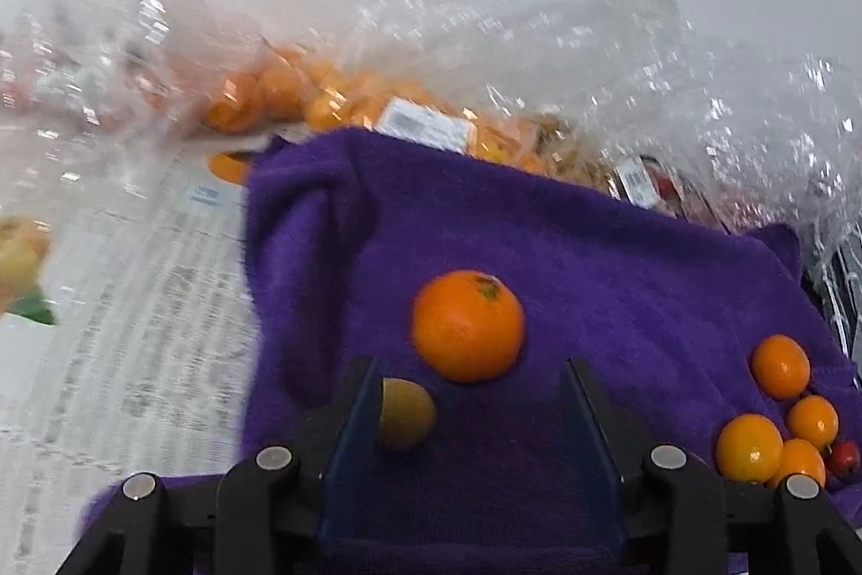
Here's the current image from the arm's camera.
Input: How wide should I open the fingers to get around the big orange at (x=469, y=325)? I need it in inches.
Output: 1.7 in
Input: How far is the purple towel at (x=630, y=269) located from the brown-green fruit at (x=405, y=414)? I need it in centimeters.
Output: 19.4 cm
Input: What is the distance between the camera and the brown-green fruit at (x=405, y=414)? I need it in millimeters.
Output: 141 mm
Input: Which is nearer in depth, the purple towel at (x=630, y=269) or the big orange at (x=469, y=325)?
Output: the big orange
